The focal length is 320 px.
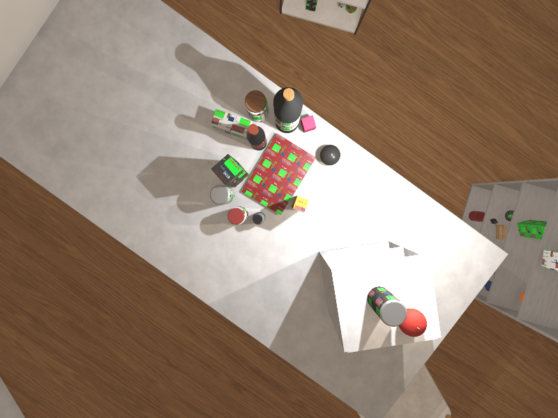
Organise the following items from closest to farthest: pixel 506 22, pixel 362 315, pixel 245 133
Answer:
pixel 362 315 → pixel 245 133 → pixel 506 22

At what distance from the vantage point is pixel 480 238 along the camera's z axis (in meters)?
1.18

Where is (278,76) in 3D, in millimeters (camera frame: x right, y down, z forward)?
(-2, -869, 2095)

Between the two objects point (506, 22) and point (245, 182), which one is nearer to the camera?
point (245, 182)

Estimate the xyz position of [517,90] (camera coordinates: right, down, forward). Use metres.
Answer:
(1.557, -0.773, 2.085)

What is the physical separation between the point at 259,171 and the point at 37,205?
6.038 ft

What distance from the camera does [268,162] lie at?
1160 mm

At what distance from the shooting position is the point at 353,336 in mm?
891

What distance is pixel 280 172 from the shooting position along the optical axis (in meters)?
1.16

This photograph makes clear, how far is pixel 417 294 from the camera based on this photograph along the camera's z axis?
34.83 inches

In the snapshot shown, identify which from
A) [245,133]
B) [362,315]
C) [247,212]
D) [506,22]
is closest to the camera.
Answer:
[362,315]

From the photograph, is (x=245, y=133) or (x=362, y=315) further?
(x=245, y=133)

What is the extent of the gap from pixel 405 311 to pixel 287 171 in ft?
2.02

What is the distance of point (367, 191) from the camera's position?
1175 millimetres

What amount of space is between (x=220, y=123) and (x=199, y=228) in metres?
0.39

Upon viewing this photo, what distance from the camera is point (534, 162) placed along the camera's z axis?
2.10 m

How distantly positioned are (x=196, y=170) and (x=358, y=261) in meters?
0.66

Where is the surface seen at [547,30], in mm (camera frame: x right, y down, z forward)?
(1744, -1160, 2068)

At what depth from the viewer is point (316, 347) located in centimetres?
119.9

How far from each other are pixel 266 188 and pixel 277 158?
0.381 feet

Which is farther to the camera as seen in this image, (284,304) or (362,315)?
(284,304)

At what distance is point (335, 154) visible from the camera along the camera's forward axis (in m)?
1.10

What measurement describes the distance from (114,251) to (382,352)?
179.6 cm
